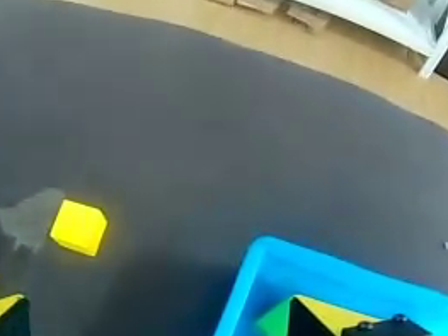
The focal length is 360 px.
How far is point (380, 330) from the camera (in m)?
0.069
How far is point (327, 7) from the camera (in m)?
1.219
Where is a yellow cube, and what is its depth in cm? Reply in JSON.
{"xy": [79, 225], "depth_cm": 25.2}
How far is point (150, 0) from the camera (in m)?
1.469
